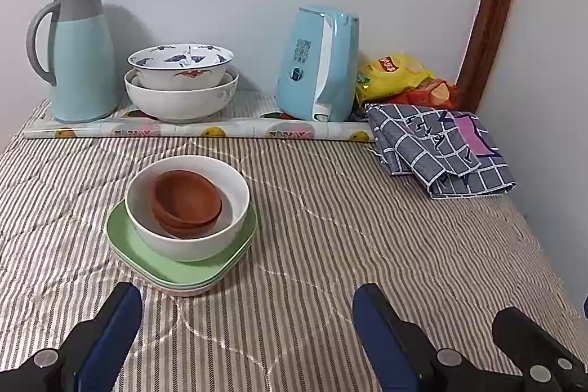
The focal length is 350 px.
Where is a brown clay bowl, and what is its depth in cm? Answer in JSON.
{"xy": [185, 204], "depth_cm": 35.5}
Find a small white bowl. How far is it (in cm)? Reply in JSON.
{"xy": [179, 74], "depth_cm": 48.8}
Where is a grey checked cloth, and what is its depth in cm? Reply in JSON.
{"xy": [445, 148], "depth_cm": 52.9}
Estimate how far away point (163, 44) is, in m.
0.618
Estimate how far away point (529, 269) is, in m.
0.385
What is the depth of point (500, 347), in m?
0.108
